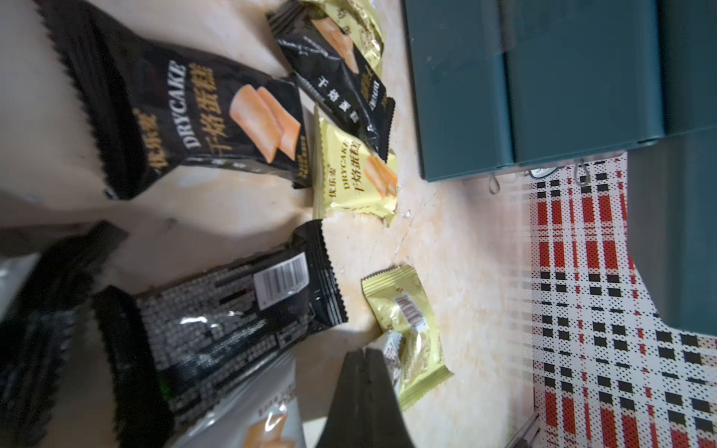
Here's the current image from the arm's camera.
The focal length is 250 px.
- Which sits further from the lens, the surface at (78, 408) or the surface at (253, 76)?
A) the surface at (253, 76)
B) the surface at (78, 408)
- A) the surface at (253, 76)
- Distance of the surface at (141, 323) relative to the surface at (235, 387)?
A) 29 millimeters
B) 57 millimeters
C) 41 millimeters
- C) 41 millimeters
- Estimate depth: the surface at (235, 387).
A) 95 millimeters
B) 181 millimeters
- A) 95 millimeters
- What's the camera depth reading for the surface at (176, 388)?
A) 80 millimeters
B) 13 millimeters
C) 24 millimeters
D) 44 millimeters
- A) 80 millimeters
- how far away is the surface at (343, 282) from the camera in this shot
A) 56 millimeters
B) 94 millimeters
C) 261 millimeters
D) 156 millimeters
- D) 156 millimeters
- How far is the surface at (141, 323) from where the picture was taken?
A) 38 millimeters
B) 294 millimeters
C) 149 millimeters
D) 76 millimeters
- D) 76 millimeters
